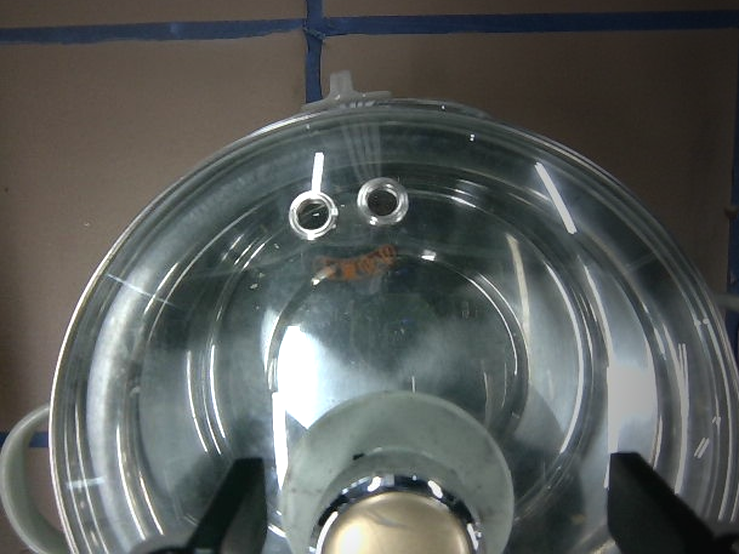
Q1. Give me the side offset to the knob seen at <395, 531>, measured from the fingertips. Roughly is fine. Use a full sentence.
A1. The arm's lateral step to align the jaws with the knob seen at <395, 531> is 1 centimetre to the left.

